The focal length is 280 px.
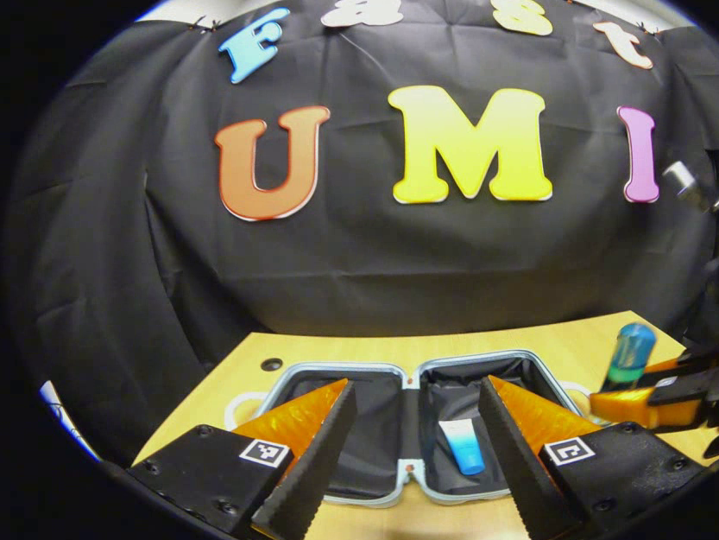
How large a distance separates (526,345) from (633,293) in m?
0.400

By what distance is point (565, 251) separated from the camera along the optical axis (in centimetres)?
48.4

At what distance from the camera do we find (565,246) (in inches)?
18.91

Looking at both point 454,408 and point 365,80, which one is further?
point 365,80

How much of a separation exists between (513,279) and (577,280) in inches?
7.15

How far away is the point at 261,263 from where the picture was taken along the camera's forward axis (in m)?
0.634

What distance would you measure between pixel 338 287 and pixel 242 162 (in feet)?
1.371

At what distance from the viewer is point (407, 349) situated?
0.574 metres

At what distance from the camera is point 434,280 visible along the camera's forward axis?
0.570 m

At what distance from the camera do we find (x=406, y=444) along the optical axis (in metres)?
0.265

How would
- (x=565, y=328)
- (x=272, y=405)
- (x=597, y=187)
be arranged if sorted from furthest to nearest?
1. (x=565, y=328)
2. (x=597, y=187)
3. (x=272, y=405)

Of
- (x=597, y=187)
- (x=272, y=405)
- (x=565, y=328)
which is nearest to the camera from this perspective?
(x=272, y=405)

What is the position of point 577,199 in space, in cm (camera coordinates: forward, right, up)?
(44.2, 46.7, 18.2)

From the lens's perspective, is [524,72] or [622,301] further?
[622,301]

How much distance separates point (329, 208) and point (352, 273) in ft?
0.546

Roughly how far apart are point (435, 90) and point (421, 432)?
0.693m

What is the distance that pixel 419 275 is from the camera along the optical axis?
57.2 centimetres

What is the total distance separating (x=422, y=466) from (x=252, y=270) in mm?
582

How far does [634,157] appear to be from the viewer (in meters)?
0.355

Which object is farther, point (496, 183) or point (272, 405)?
point (496, 183)

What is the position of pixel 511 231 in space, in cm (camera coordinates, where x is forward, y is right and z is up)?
(50.2, 31.3, 9.4)

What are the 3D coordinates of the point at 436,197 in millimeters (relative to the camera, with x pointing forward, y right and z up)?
(515, 149, 166)

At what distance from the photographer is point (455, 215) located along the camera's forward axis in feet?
1.701
